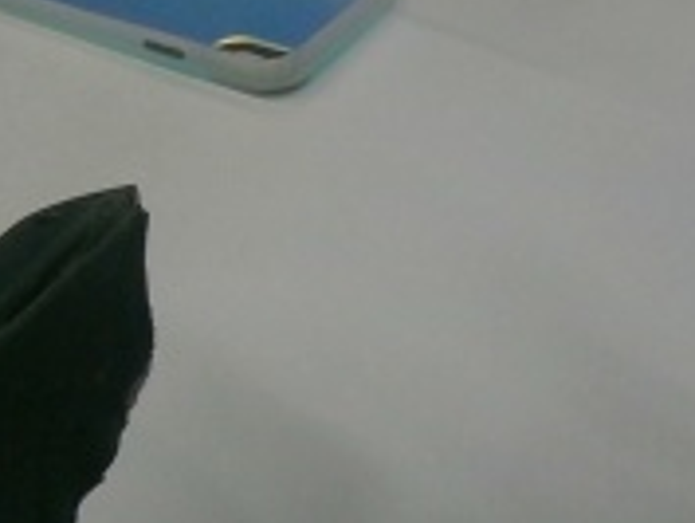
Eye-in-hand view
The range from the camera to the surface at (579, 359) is 183 millimeters.
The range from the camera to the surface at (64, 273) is 76 millimeters.
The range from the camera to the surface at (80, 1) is 292 millimeters.
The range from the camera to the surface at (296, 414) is 178 millimeters.
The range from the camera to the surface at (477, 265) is 202 millimeters.
